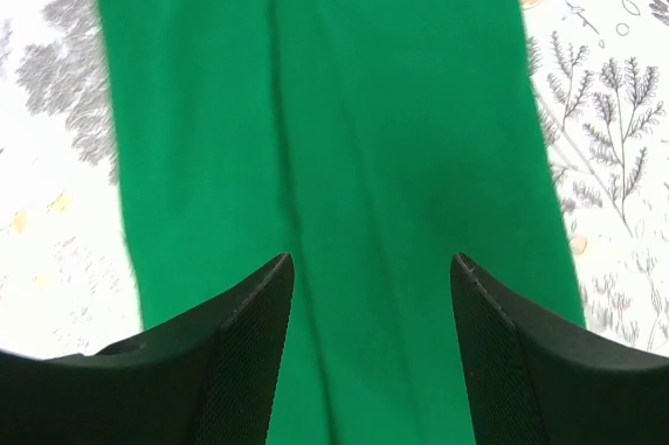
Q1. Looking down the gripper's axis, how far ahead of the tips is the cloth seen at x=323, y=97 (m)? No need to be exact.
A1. Around 0.13 m

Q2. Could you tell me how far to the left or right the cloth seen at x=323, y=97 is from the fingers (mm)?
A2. Left: 28 mm

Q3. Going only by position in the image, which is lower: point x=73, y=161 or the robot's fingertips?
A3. The robot's fingertips

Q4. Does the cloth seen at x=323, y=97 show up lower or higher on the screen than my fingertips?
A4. Higher

